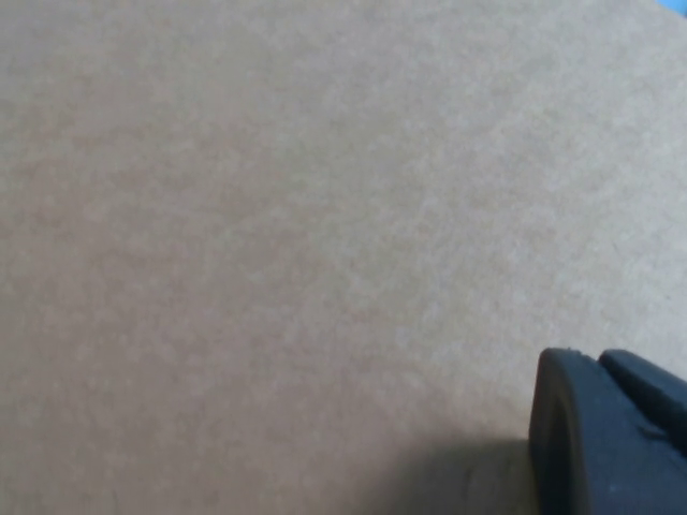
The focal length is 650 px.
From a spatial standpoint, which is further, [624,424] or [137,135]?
[137,135]

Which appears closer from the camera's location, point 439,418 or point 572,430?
point 572,430

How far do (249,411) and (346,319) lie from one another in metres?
0.033

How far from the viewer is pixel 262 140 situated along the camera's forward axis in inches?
7.45

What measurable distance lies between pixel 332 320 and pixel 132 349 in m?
0.046

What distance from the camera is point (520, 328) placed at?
0.163 m

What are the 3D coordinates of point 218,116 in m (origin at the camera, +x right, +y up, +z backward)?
(-0.035, 0.044, -0.193)

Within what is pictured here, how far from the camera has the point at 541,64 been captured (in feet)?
0.758

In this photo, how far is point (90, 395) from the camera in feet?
0.455

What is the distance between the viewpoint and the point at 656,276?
18.0cm

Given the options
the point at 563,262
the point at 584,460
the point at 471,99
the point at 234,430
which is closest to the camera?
the point at 584,460

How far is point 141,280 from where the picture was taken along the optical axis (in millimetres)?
156

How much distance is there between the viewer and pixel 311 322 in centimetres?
15.5

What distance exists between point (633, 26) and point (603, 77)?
0.130 feet

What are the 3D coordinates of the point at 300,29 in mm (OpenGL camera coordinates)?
(-12, 81, -223)

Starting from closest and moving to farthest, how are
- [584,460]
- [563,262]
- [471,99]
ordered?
[584,460] < [563,262] < [471,99]

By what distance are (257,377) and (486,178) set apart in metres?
0.094

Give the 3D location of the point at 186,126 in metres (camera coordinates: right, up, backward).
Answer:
(-0.043, 0.040, -0.189)

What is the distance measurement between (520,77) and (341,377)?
0.134 m

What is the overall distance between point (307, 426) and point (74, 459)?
4.7cm

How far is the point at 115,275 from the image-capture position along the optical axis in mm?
156

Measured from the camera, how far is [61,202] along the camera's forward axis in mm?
168

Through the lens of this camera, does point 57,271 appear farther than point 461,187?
No
